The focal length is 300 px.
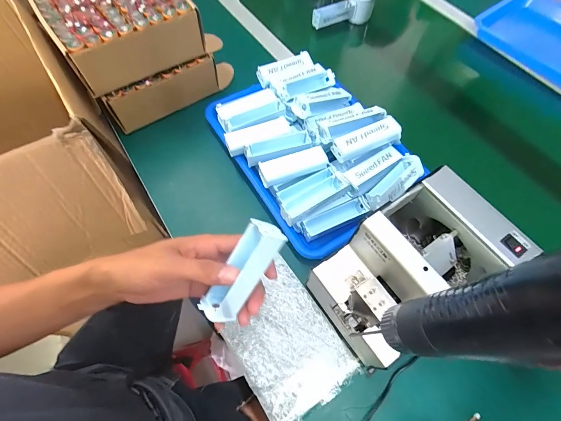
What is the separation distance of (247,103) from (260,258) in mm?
332

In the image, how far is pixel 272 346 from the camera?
0.37 meters

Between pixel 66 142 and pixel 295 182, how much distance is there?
1.036ft

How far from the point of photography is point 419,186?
317mm

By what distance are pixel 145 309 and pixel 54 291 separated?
33.7 centimetres

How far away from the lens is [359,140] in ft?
1.40

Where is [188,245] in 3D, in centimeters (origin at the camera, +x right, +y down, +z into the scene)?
(-8.9, 3.3, 28.6)

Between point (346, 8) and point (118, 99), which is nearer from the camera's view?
point (118, 99)

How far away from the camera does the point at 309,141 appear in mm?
457

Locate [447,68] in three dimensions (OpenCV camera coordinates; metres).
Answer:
(0.667, -0.566, 1.178)

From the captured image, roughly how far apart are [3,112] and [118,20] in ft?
1.27

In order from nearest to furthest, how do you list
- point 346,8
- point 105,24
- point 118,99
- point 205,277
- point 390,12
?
point 205,277, point 105,24, point 118,99, point 346,8, point 390,12

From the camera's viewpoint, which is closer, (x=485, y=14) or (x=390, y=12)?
(x=485, y=14)

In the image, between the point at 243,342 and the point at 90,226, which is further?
the point at 90,226

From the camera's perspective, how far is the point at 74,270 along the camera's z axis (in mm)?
295

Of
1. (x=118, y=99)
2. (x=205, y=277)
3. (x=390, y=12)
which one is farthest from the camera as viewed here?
(x=390, y=12)

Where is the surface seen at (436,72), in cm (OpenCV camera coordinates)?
(65.6, -57.7, 123.8)

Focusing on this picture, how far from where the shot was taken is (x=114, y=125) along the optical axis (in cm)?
49.8

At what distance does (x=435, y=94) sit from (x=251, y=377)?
143.1 cm

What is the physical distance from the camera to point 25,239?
0.41m

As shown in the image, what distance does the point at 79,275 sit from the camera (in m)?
0.29

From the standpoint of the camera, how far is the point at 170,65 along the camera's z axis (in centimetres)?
48.5

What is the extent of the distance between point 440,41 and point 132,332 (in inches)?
52.92
